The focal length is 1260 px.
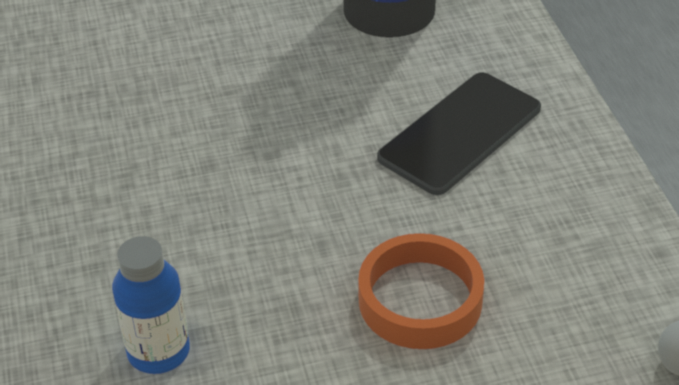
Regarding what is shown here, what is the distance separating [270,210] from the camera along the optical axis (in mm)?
1013

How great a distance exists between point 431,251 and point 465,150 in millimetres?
124

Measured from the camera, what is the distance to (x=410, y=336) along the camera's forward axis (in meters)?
0.902

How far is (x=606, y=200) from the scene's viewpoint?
1014mm

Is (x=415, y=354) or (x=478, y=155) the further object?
(x=478, y=155)

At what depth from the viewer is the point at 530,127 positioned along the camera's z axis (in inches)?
42.43

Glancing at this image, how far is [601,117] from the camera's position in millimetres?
1086

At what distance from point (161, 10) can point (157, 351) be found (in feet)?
1.431

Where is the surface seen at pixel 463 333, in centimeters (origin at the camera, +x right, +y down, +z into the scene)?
(9.0, 10.2, 91.4)

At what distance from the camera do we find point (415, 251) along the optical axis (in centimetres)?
96.1

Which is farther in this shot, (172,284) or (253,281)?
(253,281)

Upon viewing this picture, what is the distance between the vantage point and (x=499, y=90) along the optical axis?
3.613 feet

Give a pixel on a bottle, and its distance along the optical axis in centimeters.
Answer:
[150, 307], 84.9 centimeters

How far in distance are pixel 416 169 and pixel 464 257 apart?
0.117 m

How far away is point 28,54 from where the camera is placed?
116.2cm

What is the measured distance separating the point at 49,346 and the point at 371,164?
0.304 meters

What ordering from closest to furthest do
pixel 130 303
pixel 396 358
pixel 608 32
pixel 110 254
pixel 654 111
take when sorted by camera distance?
1. pixel 130 303
2. pixel 396 358
3. pixel 110 254
4. pixel 654 111
5. pixel 608 32

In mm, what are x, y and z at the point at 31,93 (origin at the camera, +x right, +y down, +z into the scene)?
(-275, -88, 1123)
